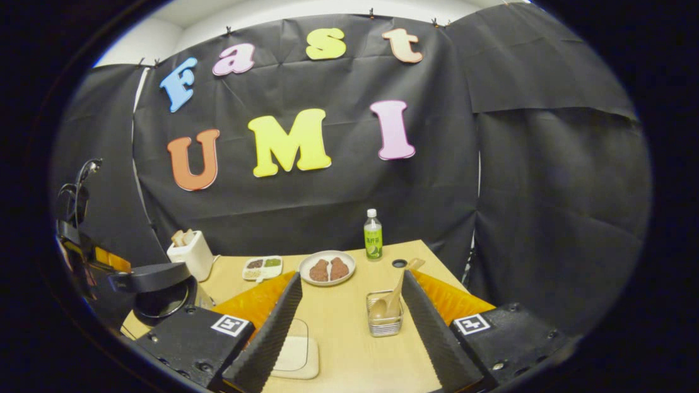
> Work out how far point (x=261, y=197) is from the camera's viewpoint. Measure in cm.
about 85.5 centimetres
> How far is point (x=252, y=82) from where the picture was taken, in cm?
about 75.0 centimetres
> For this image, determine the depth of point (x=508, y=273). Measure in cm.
about 72.2 centimetres
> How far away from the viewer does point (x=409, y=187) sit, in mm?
about 931 millimetres
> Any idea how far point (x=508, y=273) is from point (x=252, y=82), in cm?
about 166.4 centimetres
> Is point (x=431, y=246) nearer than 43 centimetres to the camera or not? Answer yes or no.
no
